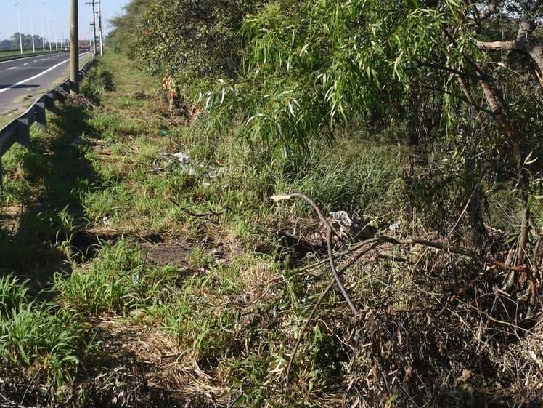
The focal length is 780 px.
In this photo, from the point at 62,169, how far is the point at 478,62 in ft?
19.9

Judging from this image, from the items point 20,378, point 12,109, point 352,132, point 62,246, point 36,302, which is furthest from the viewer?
point 12,109

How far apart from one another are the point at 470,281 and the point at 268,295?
1.38 metres

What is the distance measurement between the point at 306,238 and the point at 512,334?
7.51 feet

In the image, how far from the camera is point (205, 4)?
47.9 ft

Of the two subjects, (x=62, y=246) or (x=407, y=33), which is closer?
(x=407, y=33)

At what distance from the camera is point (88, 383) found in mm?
4381

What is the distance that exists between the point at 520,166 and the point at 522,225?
0.46 meters

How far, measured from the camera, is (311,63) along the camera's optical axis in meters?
5.04

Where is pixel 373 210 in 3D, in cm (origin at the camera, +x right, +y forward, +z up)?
(99, 749, -6)

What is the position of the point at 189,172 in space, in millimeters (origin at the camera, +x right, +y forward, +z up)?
(-929, 9171, 372)

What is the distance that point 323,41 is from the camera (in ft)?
16.5

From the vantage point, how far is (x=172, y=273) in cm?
597

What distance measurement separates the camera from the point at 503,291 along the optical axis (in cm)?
528

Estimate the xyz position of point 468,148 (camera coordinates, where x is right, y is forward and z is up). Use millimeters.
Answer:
(1418, 5500, 402)

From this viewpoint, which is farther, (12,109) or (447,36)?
(12,109)

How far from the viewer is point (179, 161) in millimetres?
9890

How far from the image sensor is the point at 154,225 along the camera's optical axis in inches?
286

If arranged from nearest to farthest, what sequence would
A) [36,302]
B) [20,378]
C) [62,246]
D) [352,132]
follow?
1. [20,378]
2. [36,302]
3. [62,246]
4. [352,132]

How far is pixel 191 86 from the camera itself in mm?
5841

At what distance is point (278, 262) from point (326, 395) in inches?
69.5

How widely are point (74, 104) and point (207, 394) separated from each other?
1560 centimetres

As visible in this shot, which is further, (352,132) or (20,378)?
(352,132)
